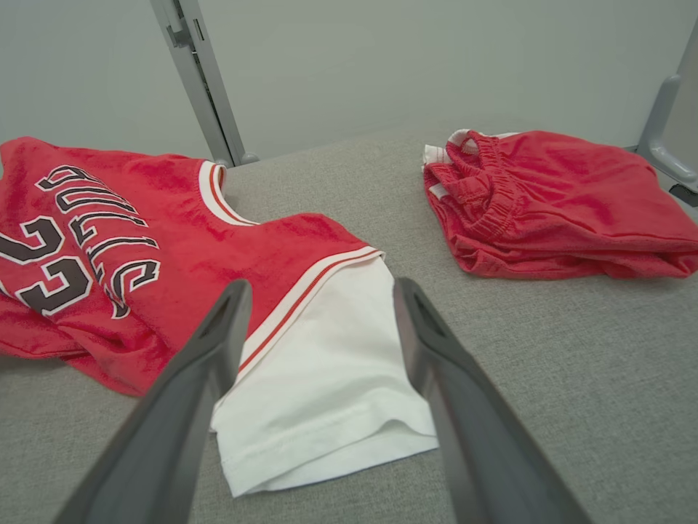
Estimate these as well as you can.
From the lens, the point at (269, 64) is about 67 centimetres away.
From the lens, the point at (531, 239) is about 25 centimetres away.
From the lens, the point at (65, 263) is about 25 centimetres away.
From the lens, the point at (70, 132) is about 66 centimetres away.
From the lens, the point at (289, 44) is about 66 centimetres away.
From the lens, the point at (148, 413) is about 6 centimetres away.
